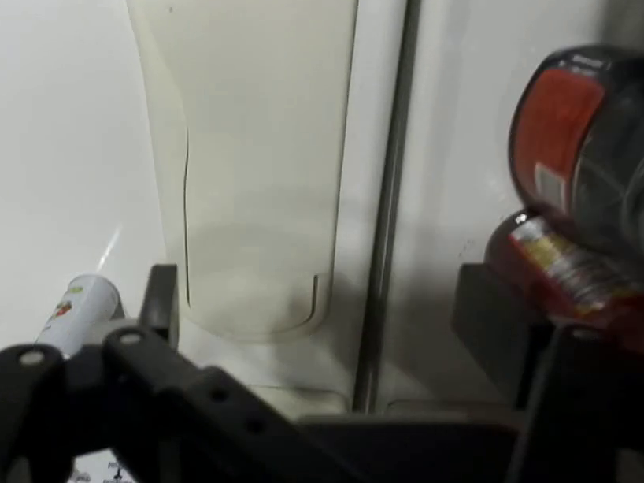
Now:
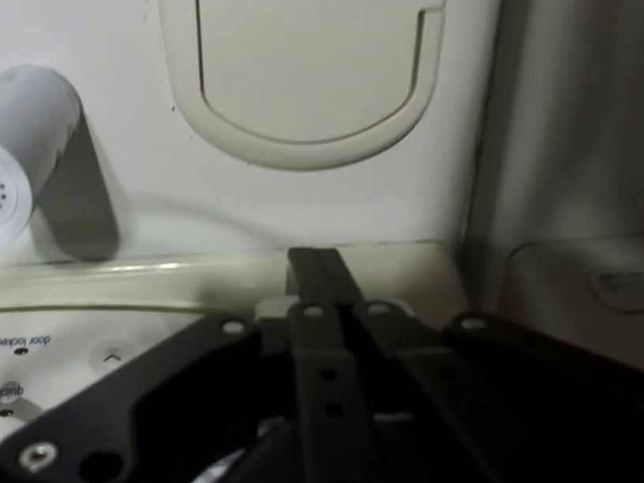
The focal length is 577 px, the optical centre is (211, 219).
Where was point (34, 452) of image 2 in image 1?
on the gripper
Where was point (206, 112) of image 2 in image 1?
[191, 308]
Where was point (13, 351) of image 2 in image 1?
hidden
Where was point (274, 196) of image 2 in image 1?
[231, 356]
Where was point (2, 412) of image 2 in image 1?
hidden
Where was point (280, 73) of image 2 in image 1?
[236, 292]
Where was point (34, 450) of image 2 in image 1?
on the gripper
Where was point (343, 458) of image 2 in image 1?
on the gripper
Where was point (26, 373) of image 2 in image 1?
hidden
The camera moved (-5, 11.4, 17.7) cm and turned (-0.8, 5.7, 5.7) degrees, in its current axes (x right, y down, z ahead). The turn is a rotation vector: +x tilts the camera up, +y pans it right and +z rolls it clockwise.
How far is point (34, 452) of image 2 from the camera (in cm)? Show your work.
In image 1: it moves with the camera, so can't triangulate
Depth ≈ 8.6 cm
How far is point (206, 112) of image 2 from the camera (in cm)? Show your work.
In image 1: (191, 308)
Lens distortion: small
Corrected for the turn = (191, 308) rotated by (0.8, -5.7, -5.7) degrees = (142, 305)
Shift in y = 305 - 112 = 193 px
Pixels from centre = 305 - 219 = 86 px
Depth = (focal length · move down - pixels from centre · move ahead) / shift = (577 · 11.4 - 86 · 17.7) / 193 = (6577.8 - 1522.2) / 193 = 5055.6 / 193 = 26.2 cm
